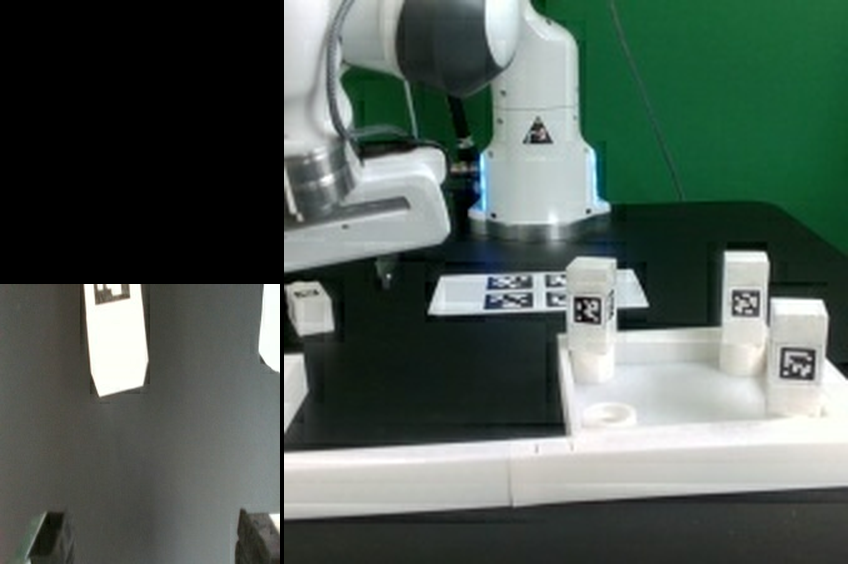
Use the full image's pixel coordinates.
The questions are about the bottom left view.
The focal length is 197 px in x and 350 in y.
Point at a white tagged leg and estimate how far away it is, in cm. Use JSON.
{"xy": [119, 340], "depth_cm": 10.6}
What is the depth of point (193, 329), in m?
0.141
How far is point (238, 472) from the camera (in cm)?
13.5
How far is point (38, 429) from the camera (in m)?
0.126
